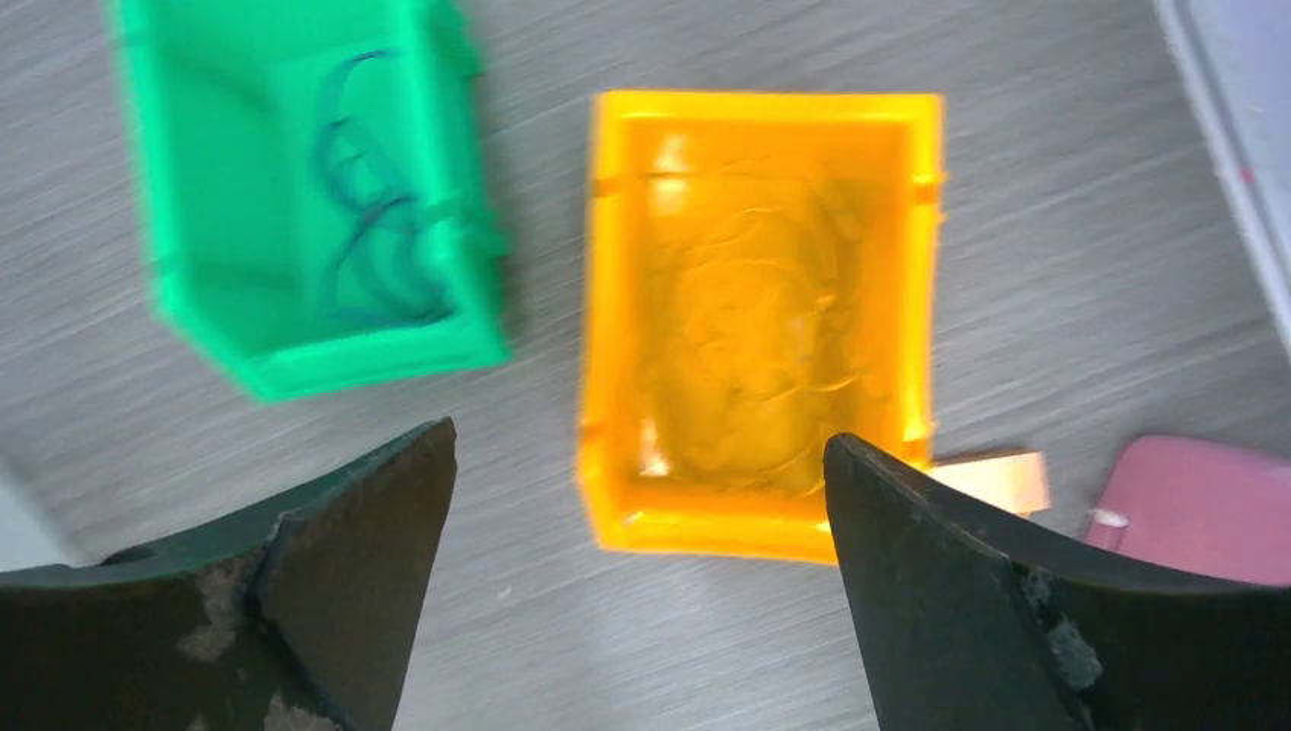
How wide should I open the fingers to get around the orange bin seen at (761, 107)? 12.0 centimeters
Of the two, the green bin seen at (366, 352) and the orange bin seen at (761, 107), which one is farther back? The green bin
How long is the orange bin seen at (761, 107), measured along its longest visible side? 17.8 centimeters
